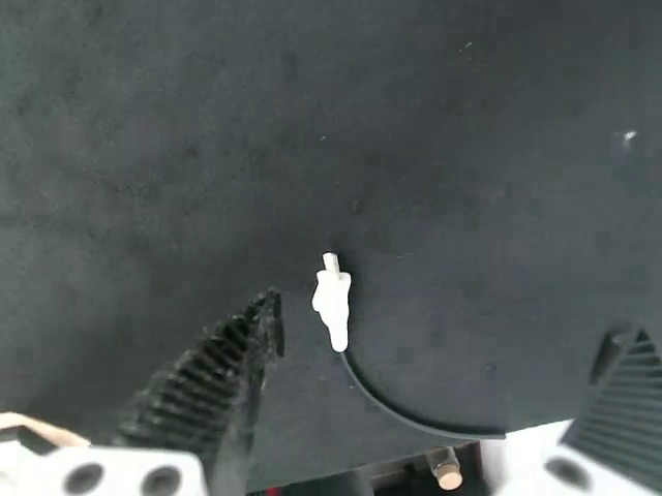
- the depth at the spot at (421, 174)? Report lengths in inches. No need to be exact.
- 8 inches
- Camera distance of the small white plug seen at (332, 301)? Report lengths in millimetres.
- 214 millimetres
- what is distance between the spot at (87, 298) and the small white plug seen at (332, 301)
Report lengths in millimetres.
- 116 millimetres
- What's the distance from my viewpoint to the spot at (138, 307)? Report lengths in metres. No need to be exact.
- 0.23 metres
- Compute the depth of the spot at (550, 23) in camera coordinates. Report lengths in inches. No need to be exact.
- 7 inches
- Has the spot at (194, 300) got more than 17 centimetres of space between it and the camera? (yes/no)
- yes
